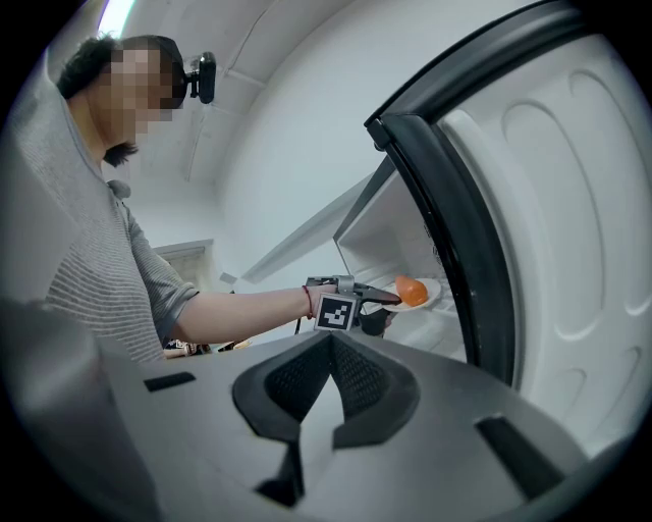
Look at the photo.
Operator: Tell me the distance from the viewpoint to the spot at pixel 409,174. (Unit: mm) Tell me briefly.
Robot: Roughly 90 millimeters.
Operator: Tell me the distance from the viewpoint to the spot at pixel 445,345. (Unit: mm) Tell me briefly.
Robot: Roughly 336 millimeters.
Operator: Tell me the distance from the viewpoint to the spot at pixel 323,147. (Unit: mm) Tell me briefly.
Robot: Roughly 759 millimeters.
